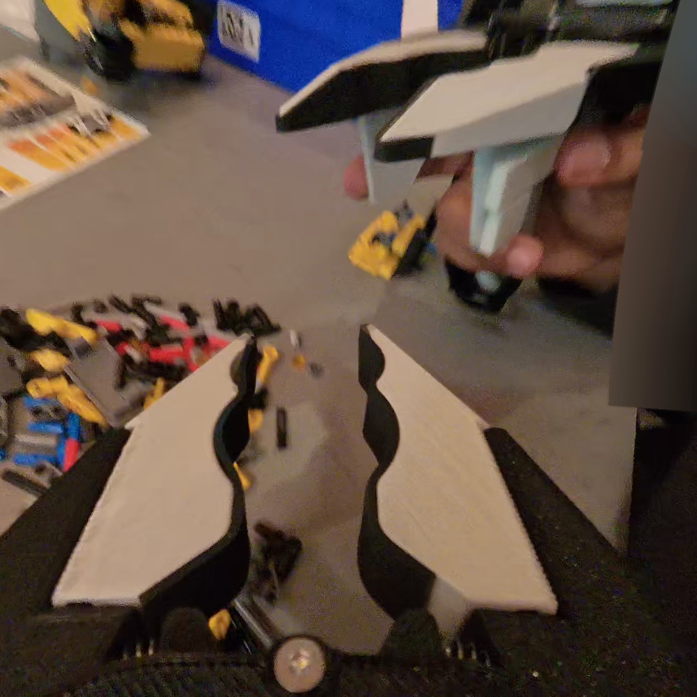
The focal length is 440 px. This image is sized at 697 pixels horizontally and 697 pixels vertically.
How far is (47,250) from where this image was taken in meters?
0.247

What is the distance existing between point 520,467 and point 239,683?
6.2cm

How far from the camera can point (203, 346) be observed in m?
0.236

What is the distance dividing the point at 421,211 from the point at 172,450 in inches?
12.74

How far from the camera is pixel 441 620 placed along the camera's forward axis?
6.3 centimetres

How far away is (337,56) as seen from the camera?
385 mm

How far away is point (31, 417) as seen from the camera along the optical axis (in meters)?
0.182

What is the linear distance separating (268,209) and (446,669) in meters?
0.311

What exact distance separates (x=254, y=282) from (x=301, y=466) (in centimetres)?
12.3

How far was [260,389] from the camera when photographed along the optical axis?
22.4cm

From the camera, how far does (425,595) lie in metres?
0.065

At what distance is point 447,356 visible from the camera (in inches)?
11.11

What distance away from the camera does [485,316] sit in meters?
0.313

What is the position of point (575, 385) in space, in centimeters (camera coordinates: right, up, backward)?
(14.2, -2.5, -29.7)

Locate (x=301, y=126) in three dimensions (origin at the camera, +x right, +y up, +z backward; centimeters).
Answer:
(-1.6, 7.0, -14.8)

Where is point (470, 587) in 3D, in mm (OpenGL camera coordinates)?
(18, -35, -64)
